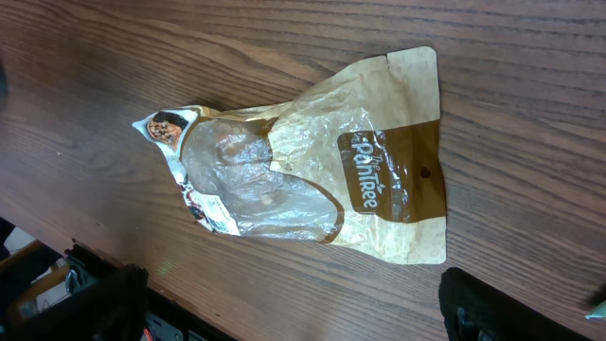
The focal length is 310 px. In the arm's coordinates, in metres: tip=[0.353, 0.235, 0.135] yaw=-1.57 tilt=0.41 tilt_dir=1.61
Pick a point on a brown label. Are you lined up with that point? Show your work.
Brown label: at (392, 170)
Where the gripper would land: (377, 149)
Offset right in the picture ≈ 0.011 m
Offset up in the picture ≈ -0.014 m
Picture right, in the arm's axes = (cos(yaw), sin(yaw)) = (cos(-1.57), sin(-1.57)) = (0.001, -1.000)
Picture up, in the arm's axes = (-sin(yaw), cos(yaw)) = (1.000, 0.001)
Move = offset right * picture right + offset up * picture up = 0.011 * (0.001, -1.000) + (-0.014) * (1.000, 0.001) = (-0.014, -0.011) m
Goal = tip + move = (0.353, 0.235) + (-0.014, -0.011) = (0.339, 0.224) m
Distance to move = sqrt((-0.014)^2 + (-0.011)^2) = 0.018 m
Lined up (within 0.02 m)? 0.018 < 0.02, so yes
